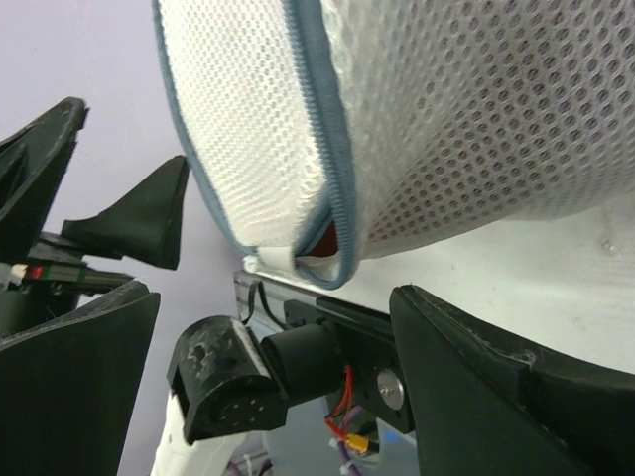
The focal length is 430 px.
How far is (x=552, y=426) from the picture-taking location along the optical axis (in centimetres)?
6.6

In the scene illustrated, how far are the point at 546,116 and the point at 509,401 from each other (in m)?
0.074

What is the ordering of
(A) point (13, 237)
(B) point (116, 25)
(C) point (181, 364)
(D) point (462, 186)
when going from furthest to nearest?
(B) point (116, 25) → (C) point (181, 364) → (A) point (13, 237) → (D) point (462, 186)

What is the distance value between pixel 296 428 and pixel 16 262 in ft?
1.375

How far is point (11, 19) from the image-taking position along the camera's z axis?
1.630 ft

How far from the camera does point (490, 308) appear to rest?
242mm

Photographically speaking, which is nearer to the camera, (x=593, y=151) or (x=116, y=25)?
(x=593, y=151)

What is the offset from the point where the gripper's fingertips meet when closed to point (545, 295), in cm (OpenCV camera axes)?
(12.3, 0.9, 6.3)

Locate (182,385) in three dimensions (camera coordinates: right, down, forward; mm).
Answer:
(-108, 118, 335)

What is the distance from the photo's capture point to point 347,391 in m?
0.366

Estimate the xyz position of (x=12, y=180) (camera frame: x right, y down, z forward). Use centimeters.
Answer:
(-15.0, -2.8, 19.8)

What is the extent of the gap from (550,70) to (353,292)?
272mm

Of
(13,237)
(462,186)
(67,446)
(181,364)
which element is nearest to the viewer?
(67,446)

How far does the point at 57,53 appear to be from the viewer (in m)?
0.522

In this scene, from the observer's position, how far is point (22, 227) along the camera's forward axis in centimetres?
18.8

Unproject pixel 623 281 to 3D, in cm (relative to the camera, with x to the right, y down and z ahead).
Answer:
(12.2, 1.7, 18.1)

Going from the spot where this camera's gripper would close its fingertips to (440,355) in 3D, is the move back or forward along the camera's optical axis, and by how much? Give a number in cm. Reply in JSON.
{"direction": "back", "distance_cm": 4.1}

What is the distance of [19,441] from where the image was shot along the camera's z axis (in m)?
0.067

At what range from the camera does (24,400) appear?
0.068 metres

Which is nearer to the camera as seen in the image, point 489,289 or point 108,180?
point 489,289

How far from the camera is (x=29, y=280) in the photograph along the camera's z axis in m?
0.207

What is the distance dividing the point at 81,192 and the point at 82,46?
19.3 cm

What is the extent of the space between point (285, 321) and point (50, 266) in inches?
11.81

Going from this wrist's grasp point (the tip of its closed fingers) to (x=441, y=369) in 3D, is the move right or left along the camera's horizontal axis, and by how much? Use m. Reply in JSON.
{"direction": "right", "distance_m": 0.046}

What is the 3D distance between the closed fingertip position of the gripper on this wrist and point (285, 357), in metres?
0.213

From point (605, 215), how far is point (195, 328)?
277mm
